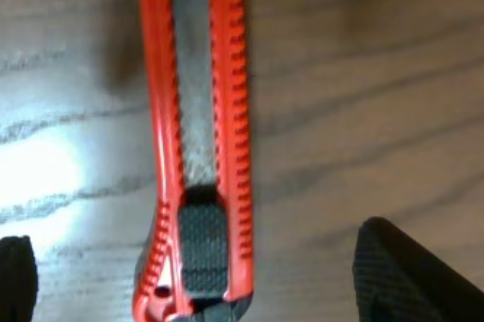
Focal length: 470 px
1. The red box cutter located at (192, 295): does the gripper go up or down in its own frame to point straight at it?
down
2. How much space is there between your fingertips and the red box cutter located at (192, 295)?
2.0 in
